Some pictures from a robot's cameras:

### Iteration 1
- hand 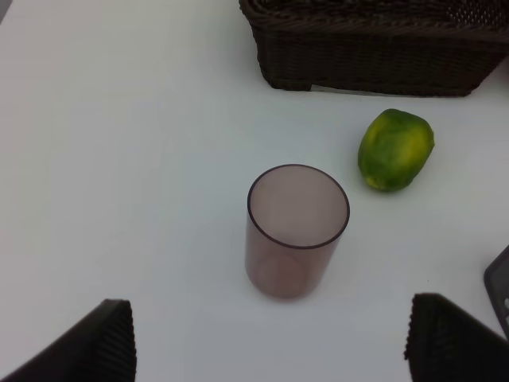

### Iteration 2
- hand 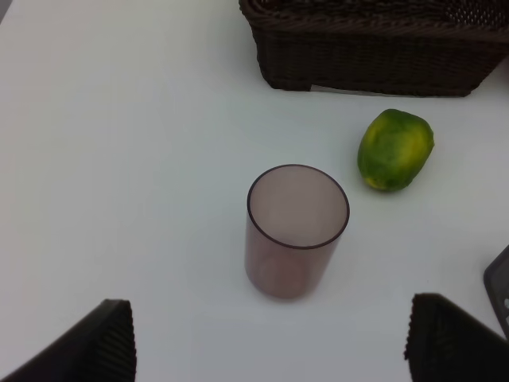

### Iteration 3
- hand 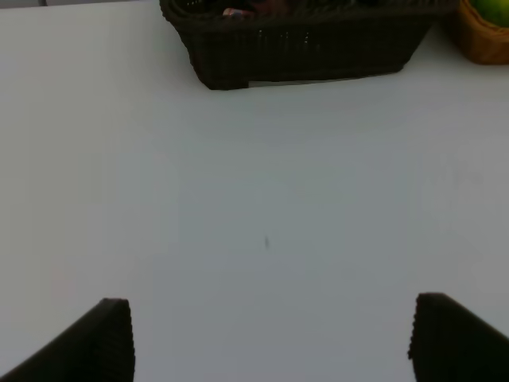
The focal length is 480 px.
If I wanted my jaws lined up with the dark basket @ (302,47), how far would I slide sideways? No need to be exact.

Right 4 centimeters.

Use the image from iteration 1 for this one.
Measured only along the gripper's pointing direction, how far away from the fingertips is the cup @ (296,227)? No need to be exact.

24 centimeters.

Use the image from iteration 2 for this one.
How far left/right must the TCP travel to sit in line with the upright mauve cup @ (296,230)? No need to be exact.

Right 3 centimeters.

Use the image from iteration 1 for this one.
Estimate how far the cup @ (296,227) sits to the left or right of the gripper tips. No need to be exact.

Right 3 centimeters.

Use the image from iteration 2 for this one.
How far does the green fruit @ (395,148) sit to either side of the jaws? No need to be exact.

Right 12 centimeters.

